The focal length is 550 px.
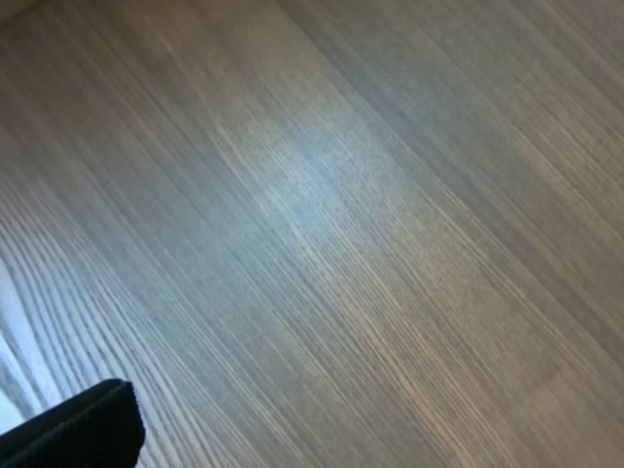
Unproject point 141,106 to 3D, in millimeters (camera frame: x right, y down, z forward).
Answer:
(-129, -99, 445)

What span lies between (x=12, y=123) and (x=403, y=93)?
0.991ft

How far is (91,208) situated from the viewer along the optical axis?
0.435 meters

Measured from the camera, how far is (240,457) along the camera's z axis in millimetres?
387

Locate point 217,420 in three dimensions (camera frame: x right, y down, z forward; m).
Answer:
(-0.063, 0.127, 0.393)

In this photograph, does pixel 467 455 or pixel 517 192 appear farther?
pixel 517 192

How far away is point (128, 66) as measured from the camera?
45.3 cm

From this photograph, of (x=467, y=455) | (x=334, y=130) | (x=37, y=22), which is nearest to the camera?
(x=467, y=455)

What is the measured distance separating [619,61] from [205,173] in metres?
0.340

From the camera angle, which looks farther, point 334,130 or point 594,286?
point 334,130

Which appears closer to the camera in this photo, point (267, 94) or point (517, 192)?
point (517, 192)

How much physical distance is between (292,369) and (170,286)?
10.8 cm

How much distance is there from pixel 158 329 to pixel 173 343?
0.048ft

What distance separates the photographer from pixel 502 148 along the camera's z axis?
1.314 ft

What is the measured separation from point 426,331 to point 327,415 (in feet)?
0.293

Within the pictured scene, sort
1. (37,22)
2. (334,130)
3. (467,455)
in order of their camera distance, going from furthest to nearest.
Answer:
(37,22)
(334,130)
(467,455)

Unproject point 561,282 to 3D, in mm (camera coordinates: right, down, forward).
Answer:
(182, 36, 376)

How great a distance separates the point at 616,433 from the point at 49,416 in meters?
0.382

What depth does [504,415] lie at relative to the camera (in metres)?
0.366

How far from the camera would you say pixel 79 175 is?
0.441m

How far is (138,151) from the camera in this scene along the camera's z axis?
43.8 cm

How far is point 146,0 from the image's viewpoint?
1.516ft

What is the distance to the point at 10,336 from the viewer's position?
425mm
